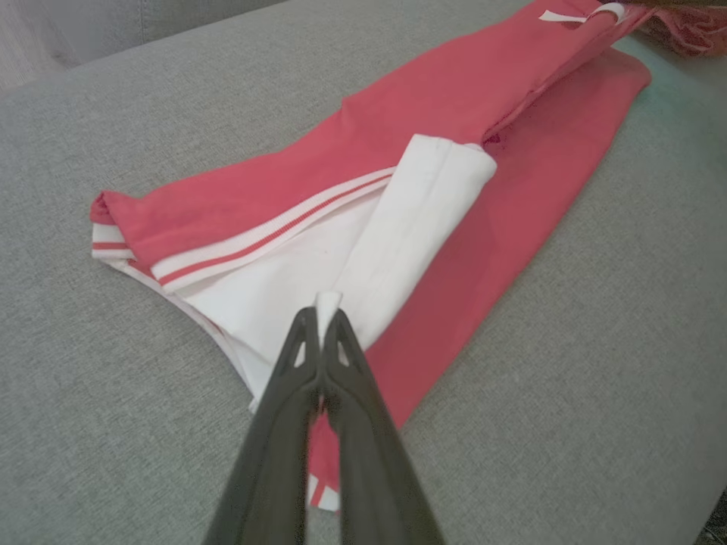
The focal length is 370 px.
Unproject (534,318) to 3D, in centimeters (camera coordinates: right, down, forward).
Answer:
(9.5, 2.6, 21.8)

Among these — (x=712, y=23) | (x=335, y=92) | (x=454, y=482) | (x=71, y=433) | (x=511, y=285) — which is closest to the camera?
(x=71, y=433)

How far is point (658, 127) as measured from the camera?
33.1 cm

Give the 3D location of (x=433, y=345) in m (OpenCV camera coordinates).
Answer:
(0.034, 0.036, 0.187)

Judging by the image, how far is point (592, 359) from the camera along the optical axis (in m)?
0.219

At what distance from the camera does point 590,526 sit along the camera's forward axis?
183 mm

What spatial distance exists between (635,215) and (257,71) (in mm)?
283

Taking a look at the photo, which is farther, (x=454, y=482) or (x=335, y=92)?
(x=335, y=92)

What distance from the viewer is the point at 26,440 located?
13.1 cm

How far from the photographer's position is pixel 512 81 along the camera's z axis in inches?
10.31

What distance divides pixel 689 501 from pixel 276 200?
0.277 metres

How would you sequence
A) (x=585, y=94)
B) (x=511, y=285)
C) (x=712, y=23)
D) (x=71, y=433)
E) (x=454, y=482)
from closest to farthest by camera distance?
(x=71, y=433)
(x=454, y=482)
(x=511, y=285)
(x=585, y=94)
(x=712, y=23)

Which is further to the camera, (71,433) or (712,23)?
(712,23)

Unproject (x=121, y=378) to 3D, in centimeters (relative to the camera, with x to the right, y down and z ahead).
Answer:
(-10.8, 4.7, 15.0)

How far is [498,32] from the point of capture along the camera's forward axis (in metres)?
0.298

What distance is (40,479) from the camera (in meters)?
0.127

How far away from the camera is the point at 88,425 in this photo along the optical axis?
5.49 inches

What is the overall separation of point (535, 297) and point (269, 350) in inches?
6.20

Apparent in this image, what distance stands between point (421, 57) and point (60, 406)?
302 millimetres

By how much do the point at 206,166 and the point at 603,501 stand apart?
277mm

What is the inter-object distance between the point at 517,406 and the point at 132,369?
0.188 meters

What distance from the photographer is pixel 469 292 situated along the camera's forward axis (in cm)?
20.5

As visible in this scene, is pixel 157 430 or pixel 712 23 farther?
pixel 712 23
